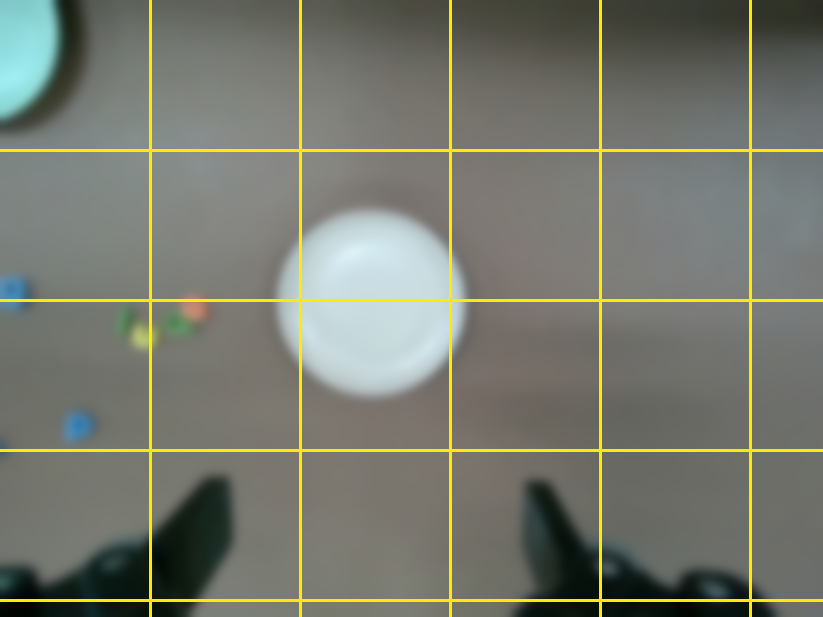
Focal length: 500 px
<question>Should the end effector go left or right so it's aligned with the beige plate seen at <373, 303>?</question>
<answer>Left.</answer>
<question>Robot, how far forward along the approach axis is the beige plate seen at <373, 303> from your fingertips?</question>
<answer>39.2 cm.</answer>
